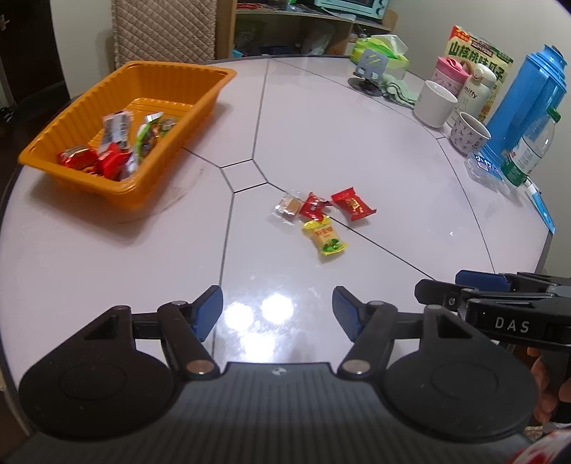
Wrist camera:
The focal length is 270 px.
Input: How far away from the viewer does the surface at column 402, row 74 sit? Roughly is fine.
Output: I'd estimate 588 mm.
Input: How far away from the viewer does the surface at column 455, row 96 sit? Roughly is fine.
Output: I'd estimate 493 mm.
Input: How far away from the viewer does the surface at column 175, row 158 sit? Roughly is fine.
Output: I'd estimate 323 mm.
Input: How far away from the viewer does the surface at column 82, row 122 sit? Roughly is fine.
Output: I'd estimate 294 mm.
